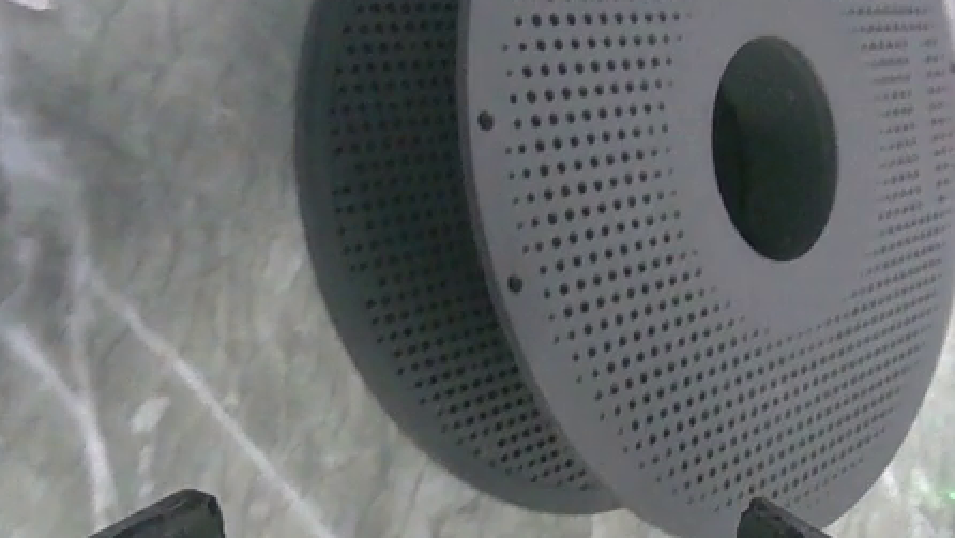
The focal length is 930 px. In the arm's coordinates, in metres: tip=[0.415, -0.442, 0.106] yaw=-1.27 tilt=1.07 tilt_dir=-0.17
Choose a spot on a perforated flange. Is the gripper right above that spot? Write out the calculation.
Perforated flange: at (397, 266)
Going straight down, the gripper lands at: (256, 478)
Error right in the picture: about 0.034 m
Error up in the picture: about 0.051 m
Picture right, in the arm's axes = (cos(yaw), sin(yaw)) = (cos(-1.27), sin(-1.27)) = (0.296, -0.955)
Picture up, in the arm's axes = (-sin(yaw), cos(yaw)) = (0.955, 0.296)
Move = error right * picture right + error up * picture up = 0.034 * (0.296, -0.955) + 0.051 * (0.955, 0.296) = (0.059, -0.017) m
Goal = tip + move = (0.415, -0.442) + (0.059, -0.017) = (0.474, -0.459) m
Distance to move = sqrt(0.059^2 + (-0.017)^2) = 0.061 m
Lined up (within 0.02 m)? 0.061 >= 0.02, so no
